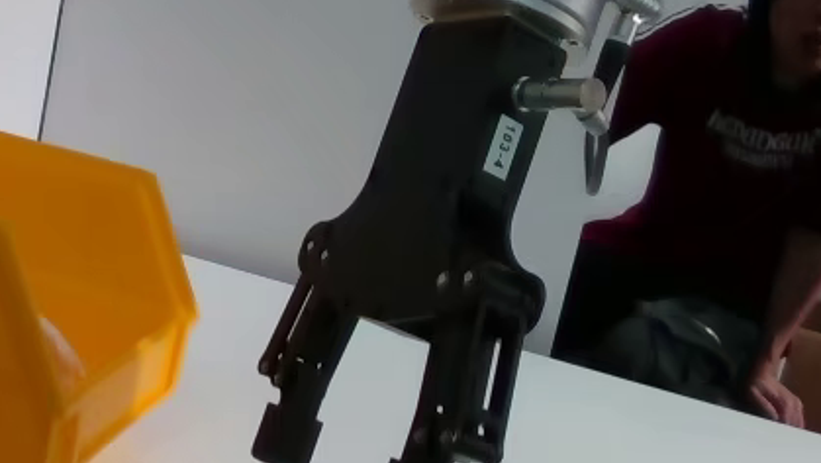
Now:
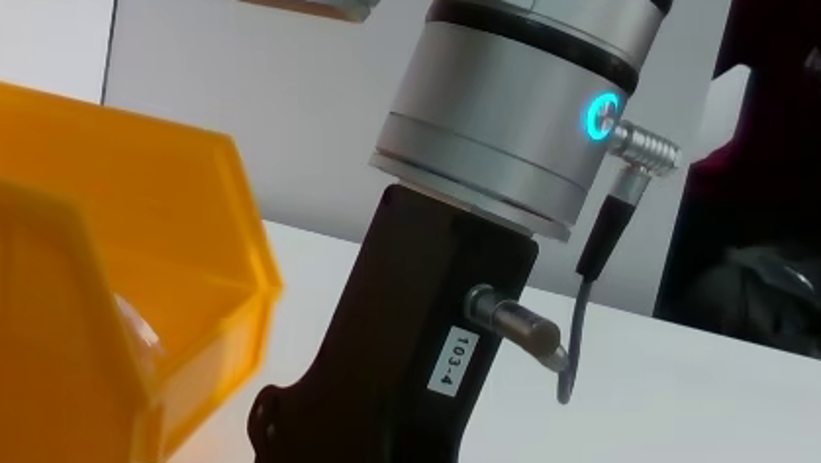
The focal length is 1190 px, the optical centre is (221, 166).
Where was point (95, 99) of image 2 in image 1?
[30, 135]
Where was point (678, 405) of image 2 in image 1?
[563, 435]
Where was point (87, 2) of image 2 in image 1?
[26, 44]
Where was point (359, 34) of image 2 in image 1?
[283, 83]
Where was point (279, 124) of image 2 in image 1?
[206, 165]
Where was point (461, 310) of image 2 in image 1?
moved
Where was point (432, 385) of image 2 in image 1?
moved
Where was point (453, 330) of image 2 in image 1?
moved
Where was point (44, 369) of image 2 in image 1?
out of view
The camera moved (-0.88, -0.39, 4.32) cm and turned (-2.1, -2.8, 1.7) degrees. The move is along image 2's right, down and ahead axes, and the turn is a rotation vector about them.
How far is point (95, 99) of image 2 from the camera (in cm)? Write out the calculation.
Match in image 1: (30, 135)
Lens distortion: small
Corrected for the turn = (30, 135) rotated by (2.1, 2.8, -1.7) degrees = (88, 96)
Disparity in x = 88 - 95 = -7 px, too small to triangulate
Depth by eye ≈ 84.7 cm
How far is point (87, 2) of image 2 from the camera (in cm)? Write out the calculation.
Match in image 1: (26, 44)
Lens distortion: small
Corrected for the turn = (26, 44) rotated by (2.1, 2.8, -1.7) degrees = (80, 6)
Disparity in x = 80 - 87 = -7 px, too small to triangulate
Depth by eye ≈ 80.2 cm
